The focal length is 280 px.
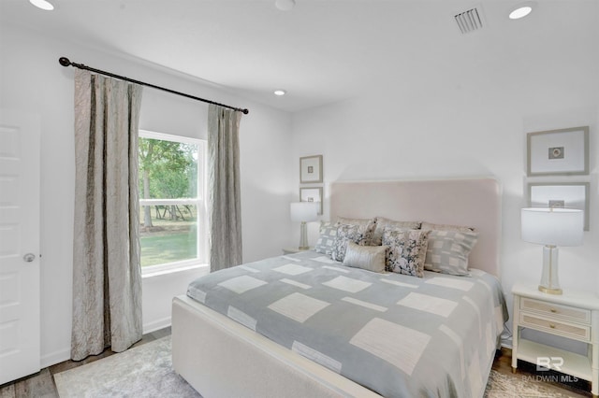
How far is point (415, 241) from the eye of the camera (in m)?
2.42

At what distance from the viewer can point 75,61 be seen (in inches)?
93.2

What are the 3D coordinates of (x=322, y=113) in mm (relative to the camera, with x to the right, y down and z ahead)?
(319, -1192, 3932)

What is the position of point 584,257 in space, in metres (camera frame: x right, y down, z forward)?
(2.23, 0.46, 2.21)

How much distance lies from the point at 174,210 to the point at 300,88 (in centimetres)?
200

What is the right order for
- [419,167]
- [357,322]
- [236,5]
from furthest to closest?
[419,167] > [236,5] > [357,322]

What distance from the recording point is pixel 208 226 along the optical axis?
333 centimetres

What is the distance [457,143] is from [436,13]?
134cm

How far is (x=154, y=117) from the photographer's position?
286 cm

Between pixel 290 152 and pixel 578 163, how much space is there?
3180 mm

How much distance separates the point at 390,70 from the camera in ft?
9.06

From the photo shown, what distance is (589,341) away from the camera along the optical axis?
1.90m

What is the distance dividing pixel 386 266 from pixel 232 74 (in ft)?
7.96

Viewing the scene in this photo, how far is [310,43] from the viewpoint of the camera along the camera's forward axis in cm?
230

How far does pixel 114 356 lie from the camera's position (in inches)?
93.5

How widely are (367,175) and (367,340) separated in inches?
96.7

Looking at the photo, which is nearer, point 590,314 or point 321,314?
point 321,314

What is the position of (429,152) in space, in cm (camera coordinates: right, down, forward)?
(139, -50, 303)

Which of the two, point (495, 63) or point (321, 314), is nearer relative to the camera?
point (321, 314)

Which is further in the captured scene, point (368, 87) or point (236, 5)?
point (368, 87)

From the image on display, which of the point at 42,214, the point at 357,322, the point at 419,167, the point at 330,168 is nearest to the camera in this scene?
the point at 357,322

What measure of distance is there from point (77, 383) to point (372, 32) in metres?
3.36

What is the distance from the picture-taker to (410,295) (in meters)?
1.85
